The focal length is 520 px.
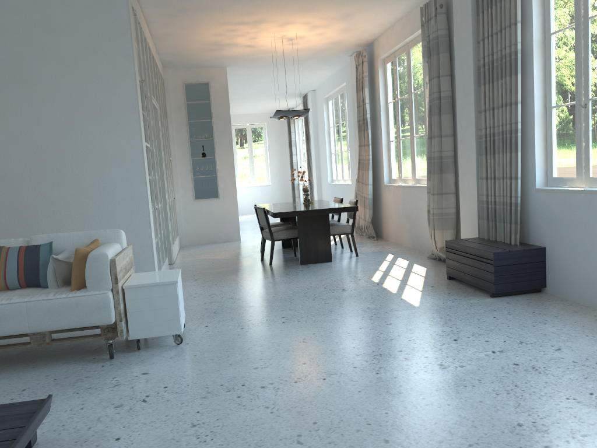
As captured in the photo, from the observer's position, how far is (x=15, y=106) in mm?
4811

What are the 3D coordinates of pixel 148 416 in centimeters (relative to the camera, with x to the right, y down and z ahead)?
(-77, 96, 267)

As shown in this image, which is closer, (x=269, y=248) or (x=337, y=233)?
(x=337, y=233)

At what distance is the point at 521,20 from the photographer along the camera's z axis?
4571mm

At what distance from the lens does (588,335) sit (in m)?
3.42

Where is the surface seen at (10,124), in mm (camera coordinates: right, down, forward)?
(-2683, -988, 4821)

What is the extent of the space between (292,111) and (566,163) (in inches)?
160

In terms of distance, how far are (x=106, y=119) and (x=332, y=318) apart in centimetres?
287

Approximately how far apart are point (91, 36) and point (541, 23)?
4058mm

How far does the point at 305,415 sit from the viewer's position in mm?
2568

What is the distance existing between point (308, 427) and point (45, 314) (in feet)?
6.61

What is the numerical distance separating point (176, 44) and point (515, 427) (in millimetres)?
7105

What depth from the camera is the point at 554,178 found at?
447 centimetres

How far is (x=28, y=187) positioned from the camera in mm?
4899

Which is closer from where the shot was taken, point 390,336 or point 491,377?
point 491,377

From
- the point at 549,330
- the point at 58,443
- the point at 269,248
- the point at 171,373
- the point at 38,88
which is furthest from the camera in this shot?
the point at 269,248

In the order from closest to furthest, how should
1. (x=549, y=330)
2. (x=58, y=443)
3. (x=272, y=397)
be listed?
(x=58, y=443), (x=272, y=397), (x=549, y=330)

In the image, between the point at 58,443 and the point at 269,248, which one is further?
the point at 269,248

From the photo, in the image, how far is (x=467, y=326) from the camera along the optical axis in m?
3.78

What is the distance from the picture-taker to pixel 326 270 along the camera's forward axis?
247 inches

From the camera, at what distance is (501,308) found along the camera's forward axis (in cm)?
416

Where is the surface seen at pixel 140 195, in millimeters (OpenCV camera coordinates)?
(-1557, -348, 5084)

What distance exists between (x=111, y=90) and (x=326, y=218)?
10.1 ft
